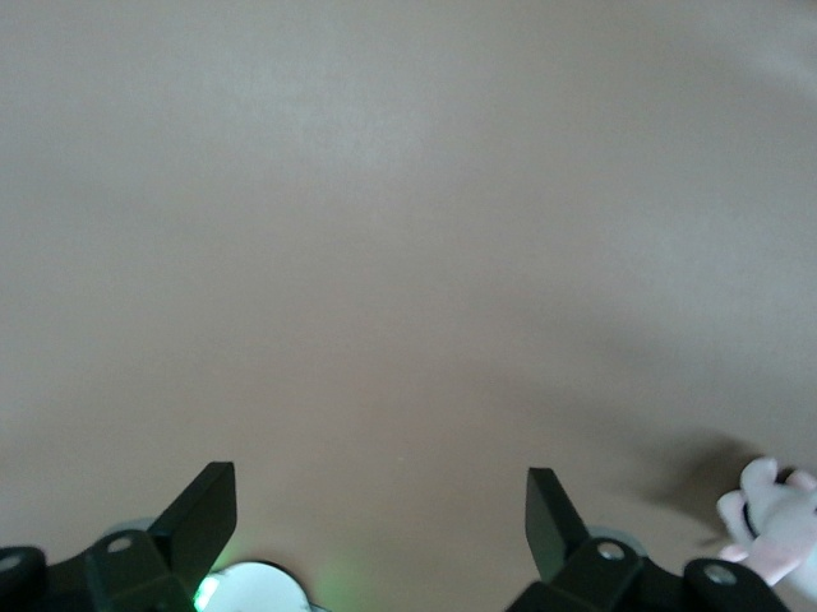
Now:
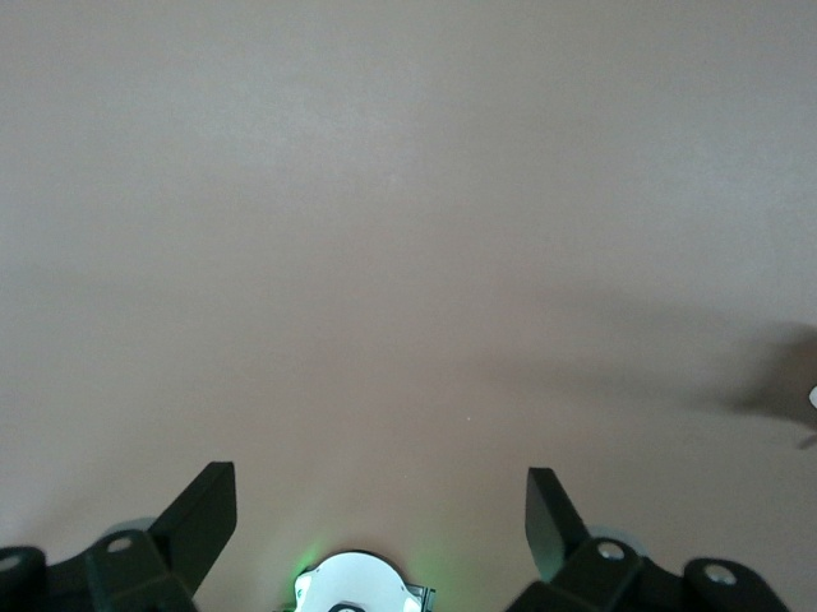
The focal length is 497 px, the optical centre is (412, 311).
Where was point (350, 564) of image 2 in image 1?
[257, 574]
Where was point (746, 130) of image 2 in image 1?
[711, 247]
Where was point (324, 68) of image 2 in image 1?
[329, 95]
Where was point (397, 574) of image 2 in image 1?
[301, 591]
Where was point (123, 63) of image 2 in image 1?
[130, 41]
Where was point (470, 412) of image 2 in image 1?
[403, 452]
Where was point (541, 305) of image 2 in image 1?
[491, 366]
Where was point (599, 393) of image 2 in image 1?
[528, 459]
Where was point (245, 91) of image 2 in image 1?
[247, 98]
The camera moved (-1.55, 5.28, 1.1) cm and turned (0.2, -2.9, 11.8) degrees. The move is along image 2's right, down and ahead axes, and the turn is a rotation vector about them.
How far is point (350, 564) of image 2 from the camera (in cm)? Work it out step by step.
Same point in image 1: (257, 574)
Lens distortion: small
With the camera's turn undone = (257, 574) rotated by (-0.2, 2.9, -11.8) degrees = (340, 597)
Shift in y = 597 - 564 = 33 px
Pixels from centre = 597 - 311 = 286 px
Depth = (focal length · move down - pixels from centre · move ahead) / shift = (497 · 5.28 - 286 · 1.1) / 33 = (2624.16 - 314.6) / 33 = 2309.56 / 33 = 70.0 cm
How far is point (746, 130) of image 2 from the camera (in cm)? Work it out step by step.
Same point in image 1: (711, 247)
Lens distortion: small
With the camera's turn undone = (711, 247) rotated by (-0.2, 2.9, -11.8) degrees = (726, 182)
Shift in y = 182 - 130 = 52 px
Pixels from centre = 182 - 311 = -129 px
Depth = (focal length · move down - pixels from centre · move ahead) / shift = (497 · 5.28 - (-129) · 1.1) / 52 = (2624.16 - (-141.9)) / 52 = 2766.06 / 52 = 53.2 cm
